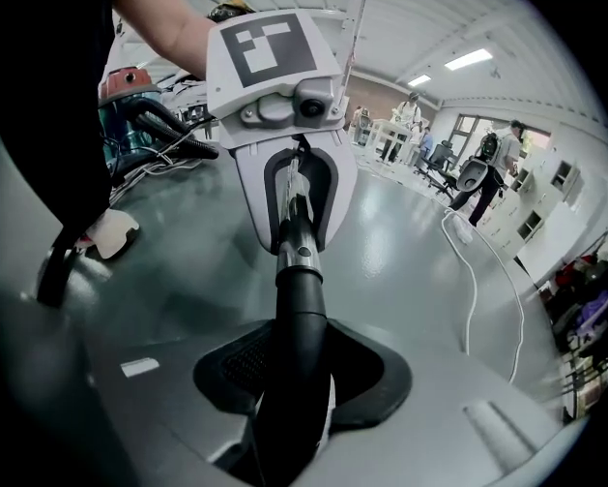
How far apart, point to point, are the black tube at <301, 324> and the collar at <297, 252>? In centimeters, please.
5.4
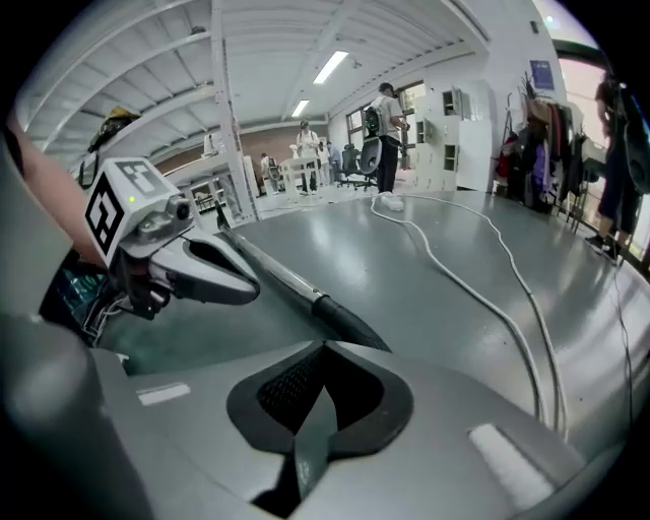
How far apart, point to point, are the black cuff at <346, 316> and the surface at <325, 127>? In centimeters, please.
732.1
